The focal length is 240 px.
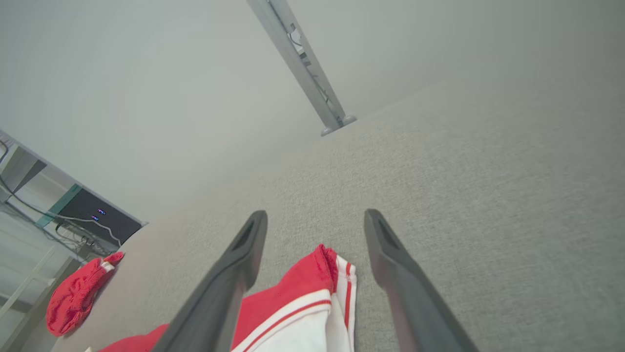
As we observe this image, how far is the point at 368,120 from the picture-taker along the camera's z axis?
1.287 feet

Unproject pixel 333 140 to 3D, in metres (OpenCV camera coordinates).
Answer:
(0.036, -0.057, 0.398)

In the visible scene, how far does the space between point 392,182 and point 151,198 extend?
106.2 cm

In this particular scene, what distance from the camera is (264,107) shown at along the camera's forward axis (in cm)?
70.0

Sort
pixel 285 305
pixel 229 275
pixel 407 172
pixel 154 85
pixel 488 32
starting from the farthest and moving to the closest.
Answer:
pixel 154 85
pixel 488 32
pixel 407 172
pixel 285 305
pixel 229 275

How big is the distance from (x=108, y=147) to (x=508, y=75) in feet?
3.60

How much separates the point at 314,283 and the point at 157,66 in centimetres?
71.4

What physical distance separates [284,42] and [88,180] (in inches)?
38.08

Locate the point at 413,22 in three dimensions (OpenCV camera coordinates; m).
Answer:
(0.234, -0.348, 0.541)

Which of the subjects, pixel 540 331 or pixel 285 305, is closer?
pixel 540 331

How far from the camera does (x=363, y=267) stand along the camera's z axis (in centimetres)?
20.3

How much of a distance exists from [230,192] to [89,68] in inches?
23.57

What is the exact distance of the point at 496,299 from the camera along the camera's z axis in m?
0.14

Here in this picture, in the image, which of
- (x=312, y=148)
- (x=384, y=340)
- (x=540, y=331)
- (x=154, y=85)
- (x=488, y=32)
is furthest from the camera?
(x=154, y=85)

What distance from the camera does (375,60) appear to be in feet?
1.99

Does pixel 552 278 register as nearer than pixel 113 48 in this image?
Yes

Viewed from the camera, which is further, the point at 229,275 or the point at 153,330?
the point at 153,330

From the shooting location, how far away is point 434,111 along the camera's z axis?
310mm

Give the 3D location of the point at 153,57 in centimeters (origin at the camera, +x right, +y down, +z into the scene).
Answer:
(-41.2, -30.8, 61.8)

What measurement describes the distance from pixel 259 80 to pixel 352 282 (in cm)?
59.5

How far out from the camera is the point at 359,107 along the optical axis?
69.5 centimetres

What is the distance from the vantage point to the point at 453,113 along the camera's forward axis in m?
0.29

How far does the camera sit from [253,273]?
83 millimetres
